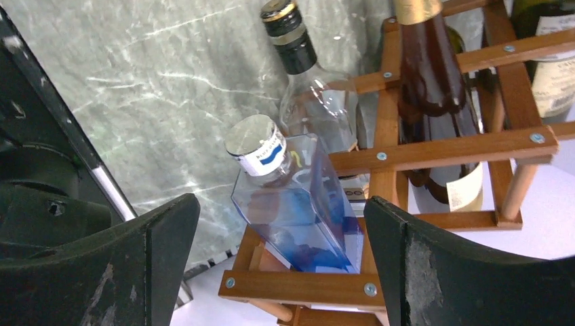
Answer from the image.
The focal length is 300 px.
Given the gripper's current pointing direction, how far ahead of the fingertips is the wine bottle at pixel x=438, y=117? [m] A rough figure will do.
0.11 m from the fingertips.
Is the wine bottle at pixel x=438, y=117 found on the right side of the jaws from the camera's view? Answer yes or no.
yes
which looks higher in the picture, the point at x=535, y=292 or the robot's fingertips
In the picture, the robot's fingertips appear higher than the point at x=535, y=292.
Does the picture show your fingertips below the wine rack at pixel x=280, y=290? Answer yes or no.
No.
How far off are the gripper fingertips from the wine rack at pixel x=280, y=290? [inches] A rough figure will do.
4 in in a straight line.
